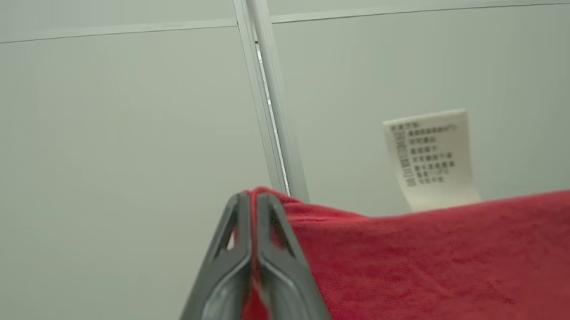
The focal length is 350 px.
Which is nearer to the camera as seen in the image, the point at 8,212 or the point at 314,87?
the point at 8,212

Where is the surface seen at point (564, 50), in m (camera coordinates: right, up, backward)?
(0.814, 0.320, -1.053)

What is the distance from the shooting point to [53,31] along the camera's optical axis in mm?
663

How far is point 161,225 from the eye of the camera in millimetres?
645

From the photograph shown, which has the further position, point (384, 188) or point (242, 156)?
point (384, 188)

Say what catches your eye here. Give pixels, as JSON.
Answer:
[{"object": "white care label", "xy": [431, 158]}, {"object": "garment", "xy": [514, 304]}]

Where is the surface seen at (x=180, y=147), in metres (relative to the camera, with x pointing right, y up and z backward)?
(-0.211, 0.025, -0.690)

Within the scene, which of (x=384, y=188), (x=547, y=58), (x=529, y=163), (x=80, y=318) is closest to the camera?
(x=80, y=318)

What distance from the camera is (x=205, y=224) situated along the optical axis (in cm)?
67.1

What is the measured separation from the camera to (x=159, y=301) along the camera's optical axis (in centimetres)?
61.2

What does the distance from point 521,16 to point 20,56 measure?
1.264 meters

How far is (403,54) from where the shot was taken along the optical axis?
0.877 m

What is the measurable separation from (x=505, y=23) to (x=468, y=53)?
0.584 feet

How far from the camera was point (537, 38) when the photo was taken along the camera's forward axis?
103.1cm

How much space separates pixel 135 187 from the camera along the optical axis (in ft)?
2.117

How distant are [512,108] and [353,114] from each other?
47.0 cm

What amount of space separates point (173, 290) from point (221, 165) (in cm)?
26.1

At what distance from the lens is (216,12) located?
2.542 feet
